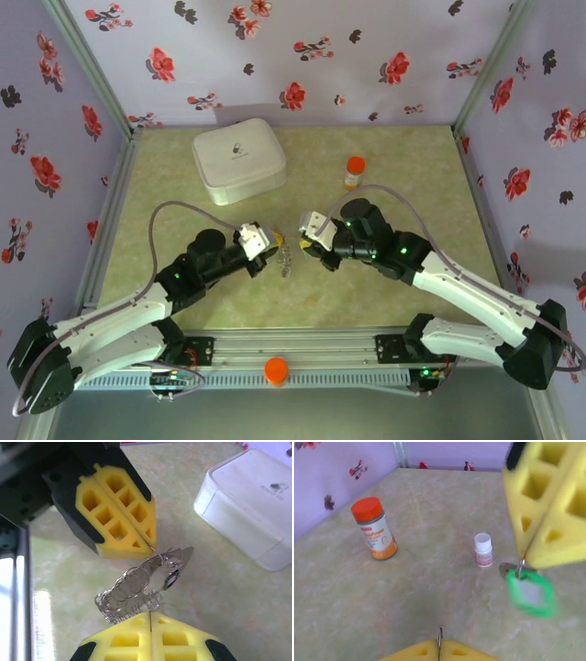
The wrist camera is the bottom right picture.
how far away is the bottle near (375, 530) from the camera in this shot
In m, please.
about 0.432 metres
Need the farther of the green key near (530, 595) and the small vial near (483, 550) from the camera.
the small vial
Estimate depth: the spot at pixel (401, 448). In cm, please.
about 85.3 centimetres
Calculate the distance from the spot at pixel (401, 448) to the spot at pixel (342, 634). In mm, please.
about 682 millimetres
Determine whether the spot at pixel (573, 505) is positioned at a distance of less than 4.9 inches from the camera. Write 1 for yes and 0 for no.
1
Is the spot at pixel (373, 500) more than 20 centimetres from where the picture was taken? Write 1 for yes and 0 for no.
1
